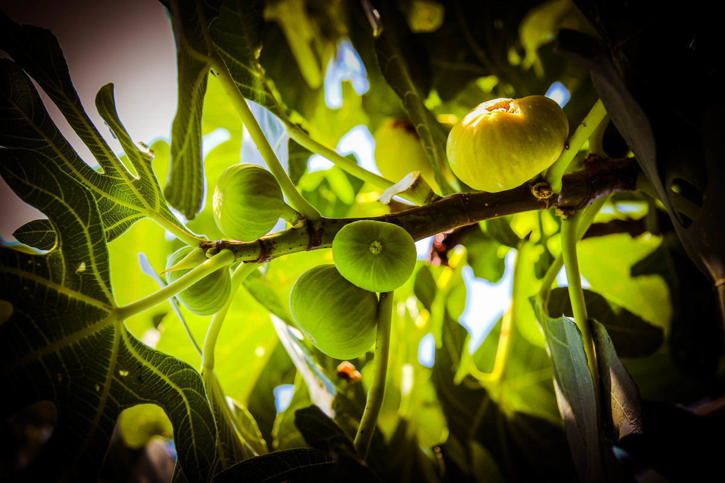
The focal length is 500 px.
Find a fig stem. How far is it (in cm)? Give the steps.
Position in the image: (577, 291)
Opposite edges: (567, 218), (597, 399)
Size in the image = √((597 − 567)² + (399 − 218)²) = 183 px
Real size ≈ 8.3 cm
Distance = focal length × real size ÷ size in the image = 500 × 8.3 ÷ 183 = 22.7 cm
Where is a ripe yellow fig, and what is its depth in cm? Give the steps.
Position in the image: (507, 142)
Opposite edges: (450, 165), (565, 117)
Size in the image = √((565 − 450)² + (165 − 117)²) = 125 px
Real size ≈ 4.7 cm
Distance = focal length × real size ÷ size in the image = 500 × 4.7 ÷ 125 = 18.8 cm
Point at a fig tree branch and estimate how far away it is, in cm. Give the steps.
Position in the image: (449, 211)
Opposite edges: (210, 254), (638, 171)
Size in the image = √((638 − 210)² + (254 − 171)²) = 436 px
Real size ≈ 19.2 cm
Distance = focal length × real size ÷ size in the image = 500 × 19.2 ÷ 436 = 22.0 cm
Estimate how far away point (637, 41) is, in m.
0.167
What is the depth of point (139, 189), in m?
0.216
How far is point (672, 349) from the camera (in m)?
0.303
